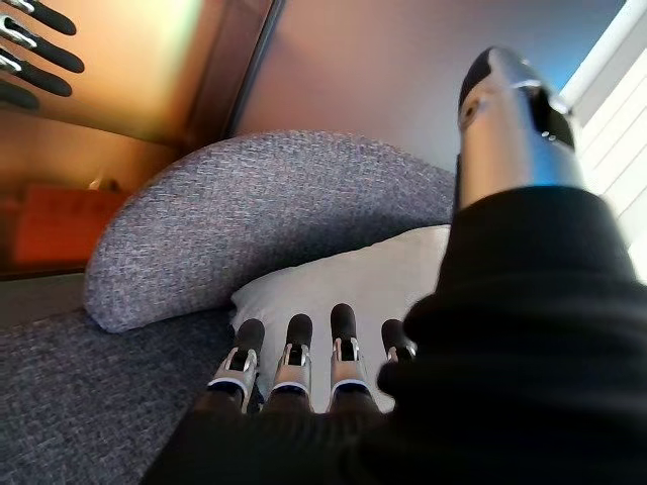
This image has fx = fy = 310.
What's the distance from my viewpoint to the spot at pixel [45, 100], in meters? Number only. 0.569
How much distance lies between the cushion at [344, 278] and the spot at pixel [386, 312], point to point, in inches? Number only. 2.7
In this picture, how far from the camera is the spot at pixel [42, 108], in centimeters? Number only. 57.3
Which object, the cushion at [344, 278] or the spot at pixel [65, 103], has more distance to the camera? spot at pixel [65, 103]
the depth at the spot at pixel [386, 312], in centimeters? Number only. 33.4
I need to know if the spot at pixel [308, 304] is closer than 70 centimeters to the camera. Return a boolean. True
